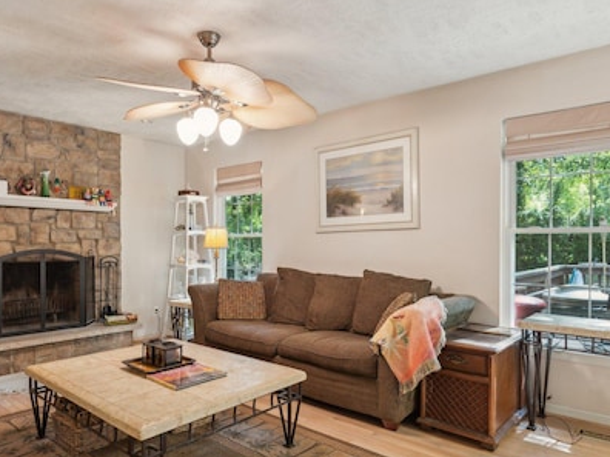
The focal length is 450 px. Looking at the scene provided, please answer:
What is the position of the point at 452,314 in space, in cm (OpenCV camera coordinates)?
(101, 60, 311)

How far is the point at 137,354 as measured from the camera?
9.40 feet

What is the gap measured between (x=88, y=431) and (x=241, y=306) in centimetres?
187

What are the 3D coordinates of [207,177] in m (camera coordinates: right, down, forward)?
(-1.23, -0.64, 5.72)

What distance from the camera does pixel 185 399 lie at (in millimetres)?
2101

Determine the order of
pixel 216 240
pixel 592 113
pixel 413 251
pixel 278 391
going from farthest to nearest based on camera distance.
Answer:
pixel 216 240 > pixel 413 251 > pixel 592 113 > pixel 278 391

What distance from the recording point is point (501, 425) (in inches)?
109

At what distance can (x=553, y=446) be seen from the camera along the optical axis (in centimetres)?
264

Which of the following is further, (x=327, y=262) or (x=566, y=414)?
(x=327, y=262)

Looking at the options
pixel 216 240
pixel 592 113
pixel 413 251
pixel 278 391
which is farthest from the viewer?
pixel 216 240

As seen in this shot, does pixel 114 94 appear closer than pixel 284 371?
No

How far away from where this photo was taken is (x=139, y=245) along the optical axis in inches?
216

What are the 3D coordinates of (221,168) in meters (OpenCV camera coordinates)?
(-1.03, -0.73, 5.56)

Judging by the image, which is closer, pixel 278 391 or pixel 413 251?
pixel 278 391

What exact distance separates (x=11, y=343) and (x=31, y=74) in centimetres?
236

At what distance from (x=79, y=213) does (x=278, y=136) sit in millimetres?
2343

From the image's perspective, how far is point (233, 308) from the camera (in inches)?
165

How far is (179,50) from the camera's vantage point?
2.93 m

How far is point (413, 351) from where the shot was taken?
2692mm

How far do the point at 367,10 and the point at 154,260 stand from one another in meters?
4.18

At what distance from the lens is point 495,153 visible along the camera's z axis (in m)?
3.42

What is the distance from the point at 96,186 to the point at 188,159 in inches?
49.7

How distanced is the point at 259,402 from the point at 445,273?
1.78 meters
